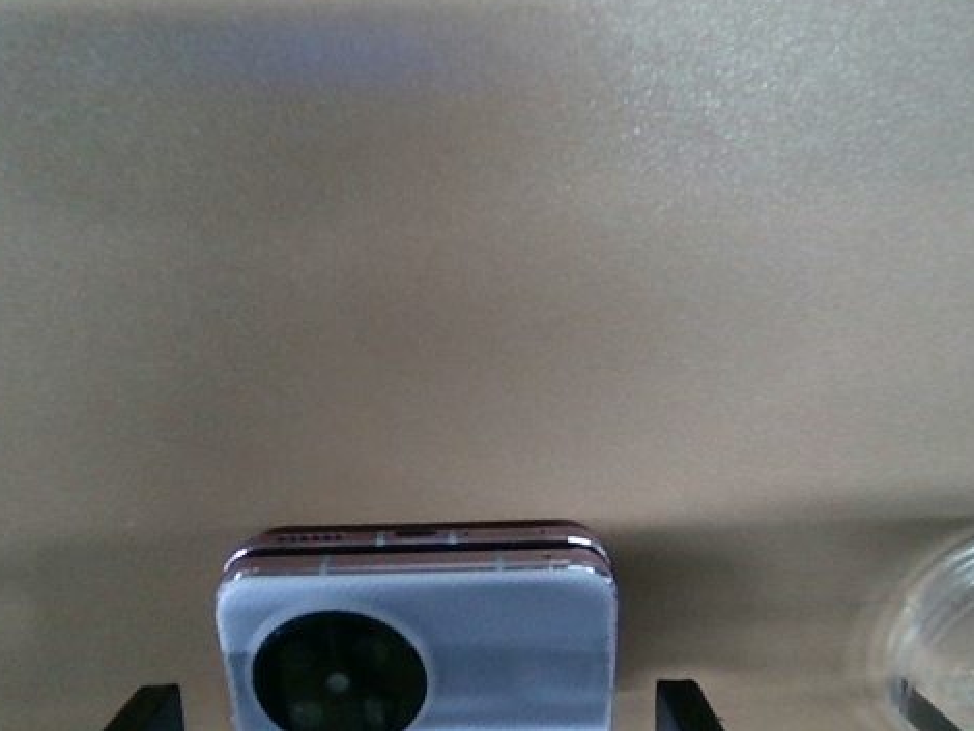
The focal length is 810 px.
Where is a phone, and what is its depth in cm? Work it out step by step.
Location: (419, 669)
Edges: (235, 716), (610, 706)
Apparent size = √((610 - 235)² + (716 - 706)²) = 375 px
Physical size ≈ 7.2 cm
Depth = focal length · physical size / apparent size = 810 · 7.2 / 375 = 15.6 cm
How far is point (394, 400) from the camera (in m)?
0.144
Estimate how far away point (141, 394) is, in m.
0.143
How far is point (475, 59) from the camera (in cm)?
12.3
